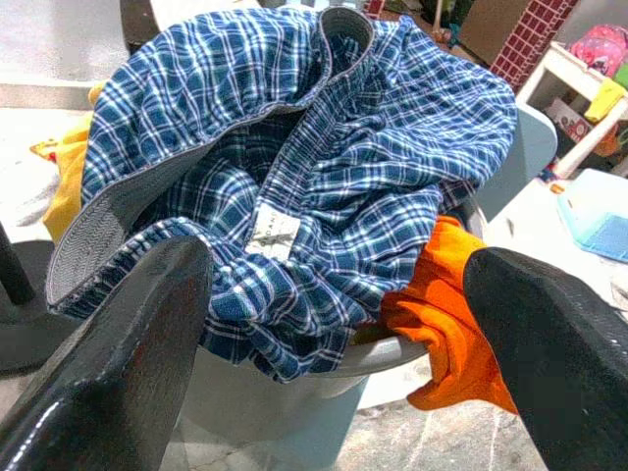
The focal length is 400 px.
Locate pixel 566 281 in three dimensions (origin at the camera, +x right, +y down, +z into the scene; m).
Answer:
(0.047, 0.009, 0.075)

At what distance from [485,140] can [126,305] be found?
1.184 ft

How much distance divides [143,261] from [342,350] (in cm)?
15.6

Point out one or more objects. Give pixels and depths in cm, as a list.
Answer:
- white label (273, 236): 23.0 cm
- pale round plastic tub (383, 347): 24.6 cm

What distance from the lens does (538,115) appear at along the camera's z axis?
0.445 metres

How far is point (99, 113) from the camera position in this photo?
262mm

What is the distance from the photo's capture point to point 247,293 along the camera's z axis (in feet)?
0.480

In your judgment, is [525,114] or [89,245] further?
[525,114]

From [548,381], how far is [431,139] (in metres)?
0.315

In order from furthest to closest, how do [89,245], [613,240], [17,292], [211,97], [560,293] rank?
[613,240] > [17,292] > [211,97] > [89,245] > [560,293]

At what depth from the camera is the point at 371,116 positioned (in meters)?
0.331

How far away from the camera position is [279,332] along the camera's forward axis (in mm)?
182

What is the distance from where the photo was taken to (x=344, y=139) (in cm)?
29.9

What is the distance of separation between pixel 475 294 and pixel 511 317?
0.018 metres

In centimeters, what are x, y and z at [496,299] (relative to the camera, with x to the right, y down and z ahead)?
(4.1, 1.5, 9.1)

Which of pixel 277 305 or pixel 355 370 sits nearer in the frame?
pixel 277 305

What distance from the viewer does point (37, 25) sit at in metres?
1.030

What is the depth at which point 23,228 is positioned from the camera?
902 mm
